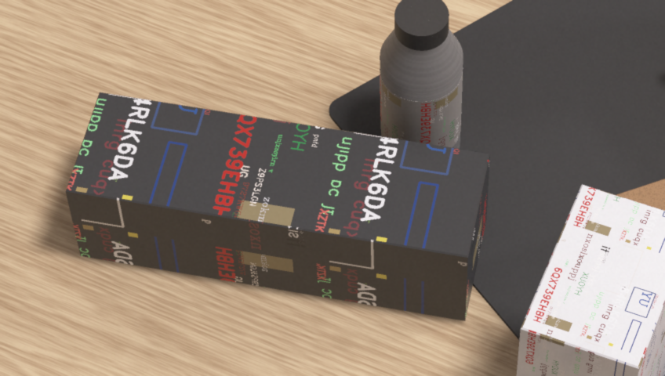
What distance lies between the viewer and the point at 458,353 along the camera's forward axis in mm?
1204

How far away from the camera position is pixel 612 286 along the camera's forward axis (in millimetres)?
1043

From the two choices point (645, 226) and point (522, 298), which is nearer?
point (645, 226)

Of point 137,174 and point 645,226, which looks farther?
point 137,174

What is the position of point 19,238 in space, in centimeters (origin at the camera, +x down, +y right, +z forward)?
(2.9, -18.2, 125.6)

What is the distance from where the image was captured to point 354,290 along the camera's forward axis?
3.969 feet

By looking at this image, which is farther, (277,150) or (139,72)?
(139,72)

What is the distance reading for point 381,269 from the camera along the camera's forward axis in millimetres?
1185

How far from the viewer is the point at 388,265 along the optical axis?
1180 mm

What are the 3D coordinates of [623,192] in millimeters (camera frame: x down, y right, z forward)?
(2, 163, 1210)

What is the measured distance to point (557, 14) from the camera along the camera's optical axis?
52.54 inches

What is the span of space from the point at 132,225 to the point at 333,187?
0.12 meters

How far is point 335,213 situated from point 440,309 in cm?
8.7

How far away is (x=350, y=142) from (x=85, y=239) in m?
0.16

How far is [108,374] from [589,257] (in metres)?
0.30

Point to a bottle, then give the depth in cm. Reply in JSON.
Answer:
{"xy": [421, 76], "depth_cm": 119.7}

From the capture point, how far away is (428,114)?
122.1cm

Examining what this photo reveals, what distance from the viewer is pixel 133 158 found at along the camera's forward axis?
1199 millimetres
